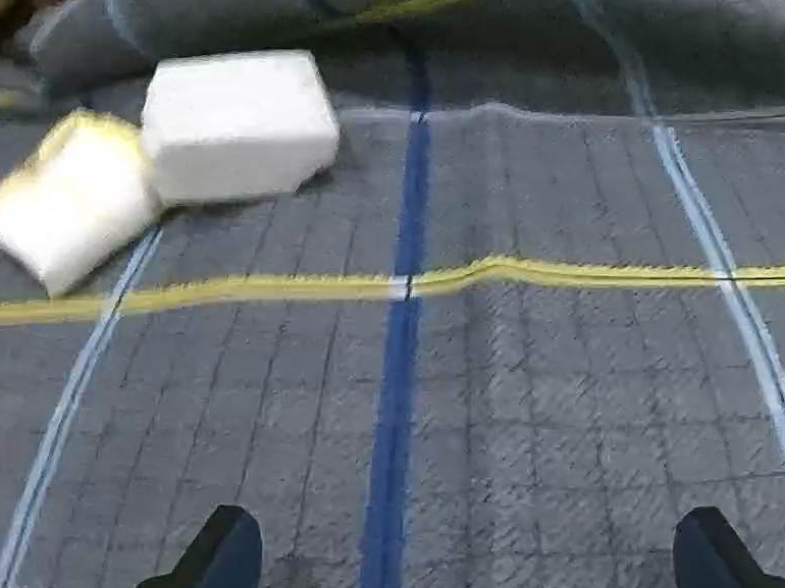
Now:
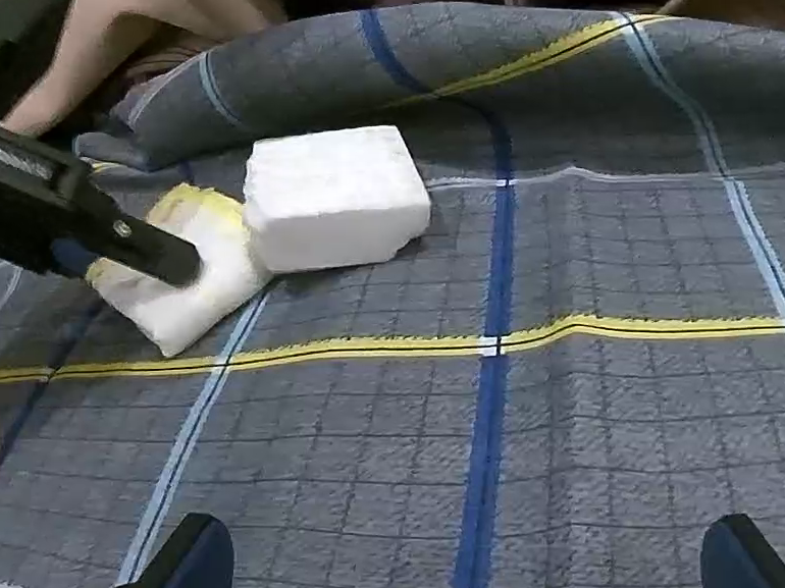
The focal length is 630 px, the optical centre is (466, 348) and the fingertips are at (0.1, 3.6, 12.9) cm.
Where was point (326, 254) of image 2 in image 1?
[225, 185]
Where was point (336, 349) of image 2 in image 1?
[236, 288]
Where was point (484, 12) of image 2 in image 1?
out of view
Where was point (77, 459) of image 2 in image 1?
out of view
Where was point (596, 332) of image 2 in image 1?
[517, 275]
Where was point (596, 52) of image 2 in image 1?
out of view
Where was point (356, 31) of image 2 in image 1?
out of view
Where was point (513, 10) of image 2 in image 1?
out of view
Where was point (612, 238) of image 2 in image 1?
[535, 178]
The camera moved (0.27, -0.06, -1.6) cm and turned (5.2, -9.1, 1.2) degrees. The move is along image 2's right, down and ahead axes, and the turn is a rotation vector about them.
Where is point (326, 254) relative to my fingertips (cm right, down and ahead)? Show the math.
In image 1: (225, 185)
Lens distortion: too large to triangulate
Depth ≈ 24.9 cm
Right of the camera ≈ -5.7 cm
Down from the camera ≈ -3.8 cm
From the fingertips = (right, down, depth) − fingertips = (-5.7, -3.8, 24.9) − (0.1, 3.6, 12.9) = (-5.8, -7.4, 12.0) cm
Is that point where the fingertips would close? no
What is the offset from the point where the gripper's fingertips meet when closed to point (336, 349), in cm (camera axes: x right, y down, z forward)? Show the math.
In image 1: (236, 288)
Lens distortion: small
Corrected for the turn = (236, 288) rotated by (-5.2, 9.1, -1.2) degrees = (344, 350)
Parallax in x = 344 − 336 = 8 px, too small to triangulate
Depth ≈ 22.4 cm
Right of the camera = (x − centre x) × depth / focal length = (336 − 466) × 22.4 / 630 = -4.6 cm
Down from the camera = (y − centre y) × depth / focal length = (349 − 348) × 22.4 / 630 = 0.0 cm
From the fingertips = (right, down, depth) − fingertips = (-4.6, 0.0, 22.4) − (0.1, 3.6, 12.9) = (-4.7, -3.6, 9.5) cm
Is that point where the fingertips would close? no
